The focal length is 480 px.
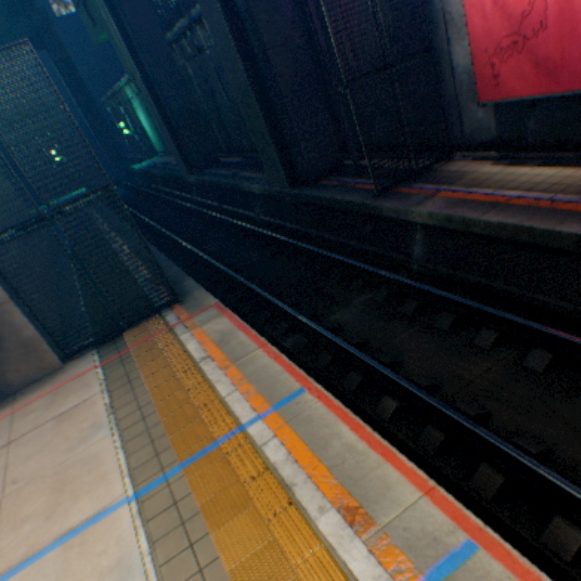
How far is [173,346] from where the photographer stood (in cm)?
865

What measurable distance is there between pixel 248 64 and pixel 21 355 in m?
10.2

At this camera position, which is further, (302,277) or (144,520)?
(302,277)

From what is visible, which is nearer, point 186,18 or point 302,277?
point 302,277

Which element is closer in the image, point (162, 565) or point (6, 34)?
point (162, 565)

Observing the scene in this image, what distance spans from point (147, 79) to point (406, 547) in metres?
27.5

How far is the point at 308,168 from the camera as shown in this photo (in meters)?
15.5

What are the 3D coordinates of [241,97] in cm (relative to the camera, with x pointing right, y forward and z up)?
(-139, 1612, 583)

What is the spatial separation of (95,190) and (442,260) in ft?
22.2

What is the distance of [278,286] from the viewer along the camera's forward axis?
12.8m

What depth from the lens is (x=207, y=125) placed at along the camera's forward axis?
30465 mm

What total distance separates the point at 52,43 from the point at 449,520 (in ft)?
217

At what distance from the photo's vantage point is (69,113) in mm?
9097

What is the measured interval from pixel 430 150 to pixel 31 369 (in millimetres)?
10108

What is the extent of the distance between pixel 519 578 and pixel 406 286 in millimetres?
7025

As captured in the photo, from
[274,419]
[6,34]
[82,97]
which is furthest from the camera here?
[82,97]

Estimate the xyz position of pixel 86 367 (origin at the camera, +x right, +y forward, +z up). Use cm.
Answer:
(-374, 925, -151)

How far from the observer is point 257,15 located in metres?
14.1

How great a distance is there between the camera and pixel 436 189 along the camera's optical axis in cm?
1090

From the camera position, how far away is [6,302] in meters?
9.12

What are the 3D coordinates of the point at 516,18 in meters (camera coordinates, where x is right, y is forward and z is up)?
(4.01, 8.73, 4.69)

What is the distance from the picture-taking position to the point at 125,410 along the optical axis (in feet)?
23.8

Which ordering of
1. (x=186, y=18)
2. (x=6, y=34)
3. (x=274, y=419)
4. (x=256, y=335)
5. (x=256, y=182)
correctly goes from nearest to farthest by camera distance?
(x=274, y=419)
(x=256, y=335)
(x=256, y=182)
(x=186, y=18)
(x=6, y=34)
